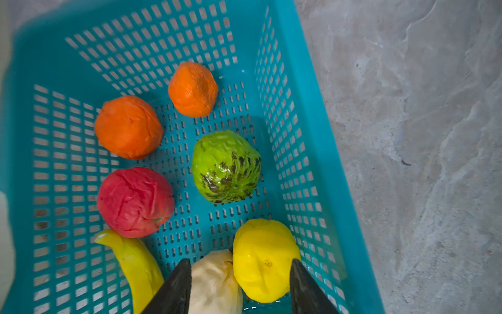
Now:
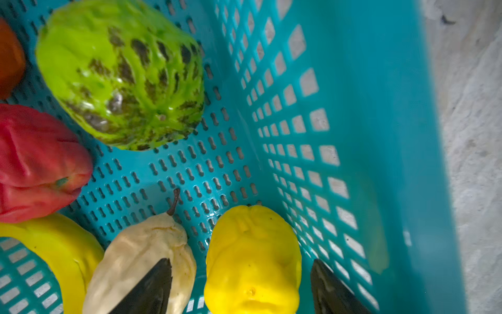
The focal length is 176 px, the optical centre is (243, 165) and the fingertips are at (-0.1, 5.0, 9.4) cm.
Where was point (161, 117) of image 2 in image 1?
[236, 188]
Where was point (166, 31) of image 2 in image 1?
[250, 152]
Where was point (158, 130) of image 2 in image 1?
[232, 194]
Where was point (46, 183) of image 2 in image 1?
[154, 218]
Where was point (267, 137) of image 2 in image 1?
[288, 199]
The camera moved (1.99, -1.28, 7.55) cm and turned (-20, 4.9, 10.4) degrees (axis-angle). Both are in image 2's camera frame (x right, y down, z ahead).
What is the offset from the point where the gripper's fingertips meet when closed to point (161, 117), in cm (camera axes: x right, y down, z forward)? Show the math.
In image 1: (236, 188)
Lens distortion: small
Corrected for the turn = (236, 188) rotated by (20, -4.9, -10.4) degrees = (219, 128)
Shift in x = 219 - 161 = 58 px
Pixels from centre = 219 - 243 = -24 px
Depth = (focal length * move right - pixels from centre * move ahead) / shift = (176 * 1.99 - (-24) * 7.55) / 58 = (350.24 - (-181.2)) / 58 = 531.44 / 58 = 9.2 cm
Right of the camera = (x - centre x) * depth / focal length = (161 - 243) * 9.2 / 176 = -4.3 cm
Down from the camera = (y - centre y) * depth / focal length = (117 - 165) * 9.2 / 176 = -2.5 cm
From the fingertips = (right, down, depth) - fingertips = (-4.3, -2.5, 9.2) - (-0.1, 5.0, 9.4) = (-4.2, -7.5, -0.2) cm
If I closed now, would that point be between the fingertips? no
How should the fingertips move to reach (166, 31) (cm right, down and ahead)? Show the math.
In image 1: (250, 152)
Lens distortion: small
Corrected for the turn = (250, 152) rotated by (20, -4.9, -10.4) degrees = (226, 86)
Shift in x = 226 - 166 = 60 px
Pixels from centre = 226 - 243 = -17 px
Depth = (focal length * move right - pixels from centre * move ahead) / shift = (176 * 1.99 - (-17) * 7.55) / 60 = (350.24 - (-128.35)) / 60 = 478.59 / 60 = 8.0 cm
Right of the camera: about -3.5 cm
Down from the camera: about -5.7 cm
From the fingertips = (right, down, depth) - fingertips = (-3.5, -5.7, 8.0) - (-0.1, 5.0, 9.4) = (-3.4, -10.7, -1.4) cm
If I closed now, would that point be between the fingertips? no
